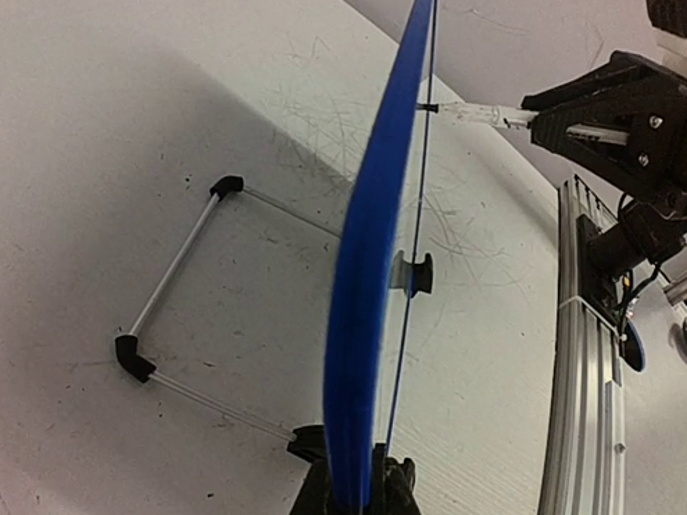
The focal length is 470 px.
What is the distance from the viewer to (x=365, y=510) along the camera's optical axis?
73mm

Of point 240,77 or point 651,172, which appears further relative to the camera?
point 240,77

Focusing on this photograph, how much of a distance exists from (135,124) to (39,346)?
0.573 feet

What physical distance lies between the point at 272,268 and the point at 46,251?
0.14 m

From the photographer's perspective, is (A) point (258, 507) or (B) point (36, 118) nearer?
(A) point (258, 507)

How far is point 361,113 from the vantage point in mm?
479

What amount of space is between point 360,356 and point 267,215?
11.11 inches

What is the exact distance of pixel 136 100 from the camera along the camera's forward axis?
31.5 centimetres

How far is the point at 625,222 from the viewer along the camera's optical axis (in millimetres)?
520

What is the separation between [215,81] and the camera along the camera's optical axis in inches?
14.85

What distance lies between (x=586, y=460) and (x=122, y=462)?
1.186ft

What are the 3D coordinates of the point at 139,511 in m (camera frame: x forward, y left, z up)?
(0.181, 0.093, -0.116)

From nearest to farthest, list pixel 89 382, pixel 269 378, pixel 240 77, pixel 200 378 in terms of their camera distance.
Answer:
1. pixel 89 382
2. pixel 200 378
3. pixel 269 378
4. pixel 240 77

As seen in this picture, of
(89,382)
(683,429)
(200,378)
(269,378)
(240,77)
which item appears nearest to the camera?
(89,382)

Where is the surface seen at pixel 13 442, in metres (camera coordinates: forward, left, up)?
(0.164, 0.147, -0.083)

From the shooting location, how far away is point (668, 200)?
0.20 m

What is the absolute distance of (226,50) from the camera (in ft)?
1.35

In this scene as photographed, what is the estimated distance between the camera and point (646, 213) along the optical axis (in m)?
0.49

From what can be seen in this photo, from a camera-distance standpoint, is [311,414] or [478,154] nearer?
[311,414]

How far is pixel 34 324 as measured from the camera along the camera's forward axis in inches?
7.81

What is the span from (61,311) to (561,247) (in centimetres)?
57.1

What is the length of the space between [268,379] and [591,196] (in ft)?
2.22

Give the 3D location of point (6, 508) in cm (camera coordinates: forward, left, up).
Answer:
(14.7, 14.4, -10.9)
